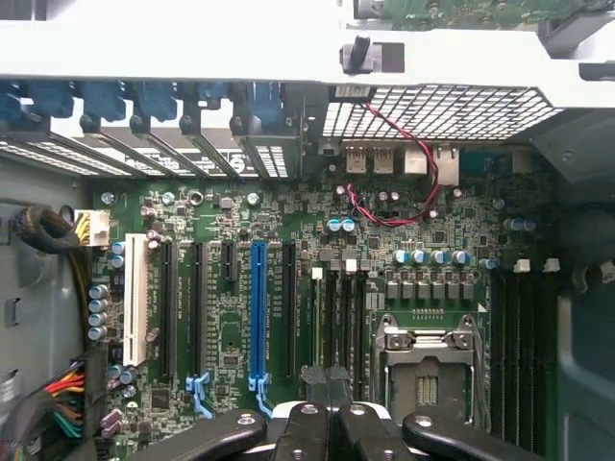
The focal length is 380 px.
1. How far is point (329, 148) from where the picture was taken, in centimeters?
23.8cm
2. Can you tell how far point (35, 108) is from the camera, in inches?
5.9in
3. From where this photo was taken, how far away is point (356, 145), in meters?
0.242m
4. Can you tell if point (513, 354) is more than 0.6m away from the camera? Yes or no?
No
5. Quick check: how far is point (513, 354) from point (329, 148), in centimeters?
19.0cm
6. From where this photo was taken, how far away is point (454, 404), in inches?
10.2in
